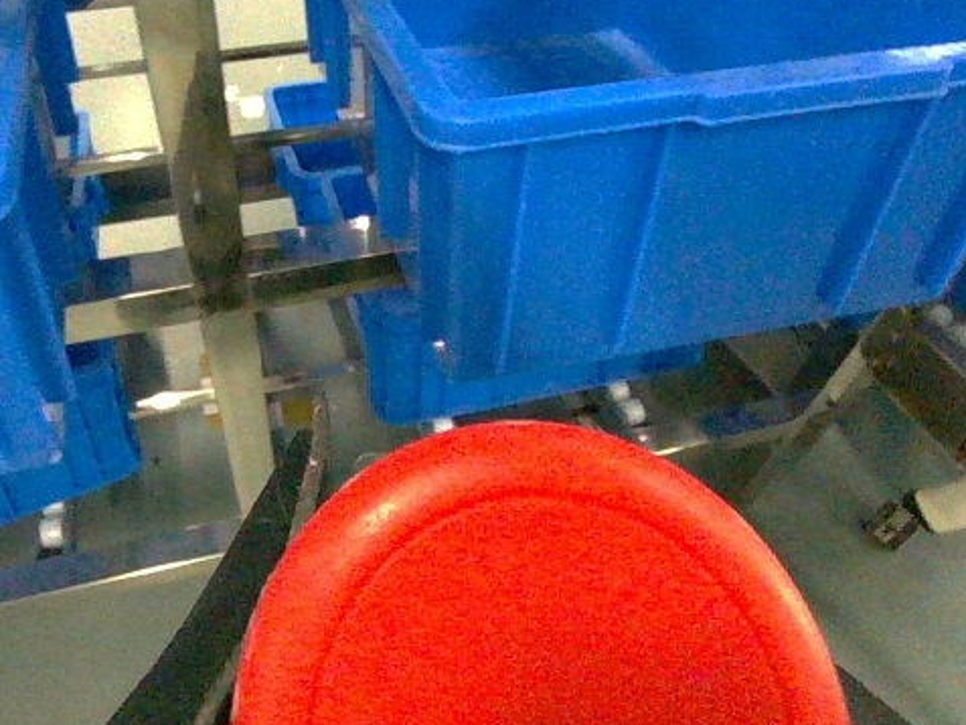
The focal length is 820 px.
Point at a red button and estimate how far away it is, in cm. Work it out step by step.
Location: (549, 598)
Opposite edges: (266, 583), (792, 583)
Size in the image = 792 − 266 = 526 px
True size ≈ 4.1 cm
Distance = focal length × true size ÷ size in the image = 820 × 4.1 ÷ 526 = 6.4 cm
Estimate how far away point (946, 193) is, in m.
0.43
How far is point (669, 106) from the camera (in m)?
0.34
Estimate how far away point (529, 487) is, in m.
0.06
